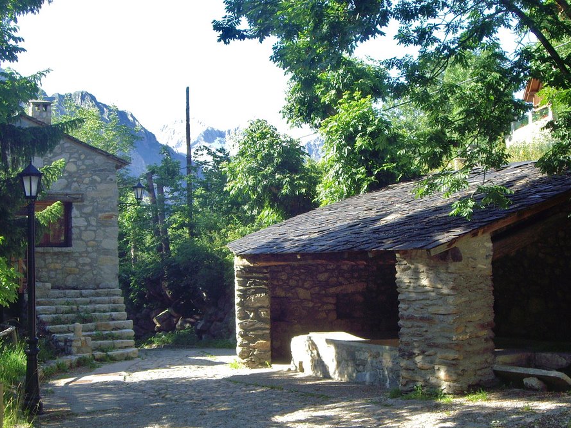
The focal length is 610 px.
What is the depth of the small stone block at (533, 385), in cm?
687.5
